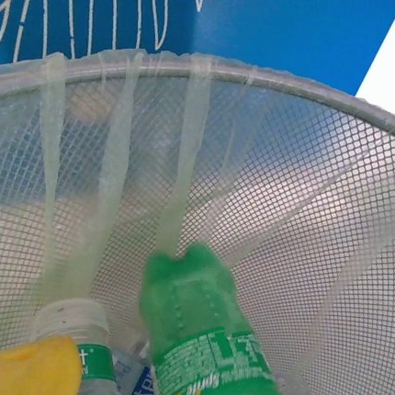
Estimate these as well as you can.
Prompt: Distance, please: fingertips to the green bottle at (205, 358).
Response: about 3.4 inches

